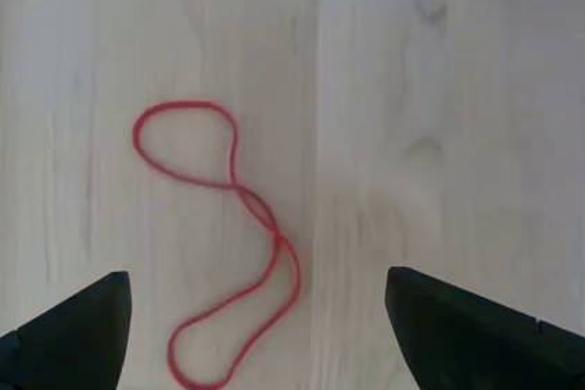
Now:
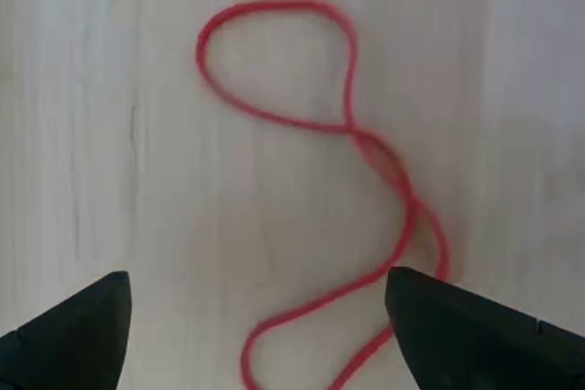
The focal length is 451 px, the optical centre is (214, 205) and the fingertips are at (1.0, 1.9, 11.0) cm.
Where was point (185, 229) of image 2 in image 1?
[126, 255]
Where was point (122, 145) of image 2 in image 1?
[81, 196]
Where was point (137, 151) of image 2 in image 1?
[92, 201]
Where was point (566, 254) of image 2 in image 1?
[372, 269]
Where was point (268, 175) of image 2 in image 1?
[182, 217]
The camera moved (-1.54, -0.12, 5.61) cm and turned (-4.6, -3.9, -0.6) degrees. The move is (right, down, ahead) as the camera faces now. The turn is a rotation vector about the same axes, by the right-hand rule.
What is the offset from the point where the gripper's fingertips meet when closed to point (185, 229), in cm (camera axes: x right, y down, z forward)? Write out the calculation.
In image 1: (126, 255)
Lens distortion: small
Corrected for the turn = (126, 255) rotated by (4.6, 3.9, 0.6) degrees = (158, 217)
Parallax in x = 158 - 185 = -27 px
Pixels from centre = 158 - 214 = -56 px
Depth = (focal length * move right - pixels from centre * move ahead) / parallax = (451 * (-1.54) - (-56) * 5.61) / (-27) = (-694.54 - (-314.16)) / (-27) = -380.38 / (-27) = 14.1 cm
Right of the camera = (x - centre x) * depth / focal length = (185 - 214) * 14.1 / 451 = -0.9 cm
Down from the camera = (y - centre y) * depth / focal length = (229 - 205) * 14.1 / 451 = 0.8 cm
Offset = (right, down, depth) - fingertips = (-0.9, 0.8, 14.1) - (1.0, 1.9, 11.0) = (-1.9, -1.1, 3.1) cm
Between the fingers? no
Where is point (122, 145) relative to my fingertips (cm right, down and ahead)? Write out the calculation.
In image 1: (81, 196)
Lens distortion: small
Corrected for the turn = (81, 196) rotated by (4.6, 3.9, 0.6) degrees = (113, 159)
Parallax in y = 159 - 145 = 14 px
Pixels from centre = 159 - 205 = -46 px
Depth = (focal length * move down - pixels from centre * move ahead) / parallax = (451 * (-0.12) - (-46) * 5.61) / 14 = (-54.12 - (-258.06)) / 14 = 203.94 / 14 = 14.6 cm
Right of the camera = (x - centre x) * depth / focal length = (122 - 214) * 14.6 / 451 = -3.0 cm
Down from the camera = (y - centre y) * depth / focal length = (145 - 205) * 14.6 / 451 = -1.9 cm
Offset = (right, down, depth) - fingertips = (-3.0, -1.9, 14.6) - (1.0, 1.9, 11.0) = (-4.0, -3.8, 3.6) cm
Between the fingers? no
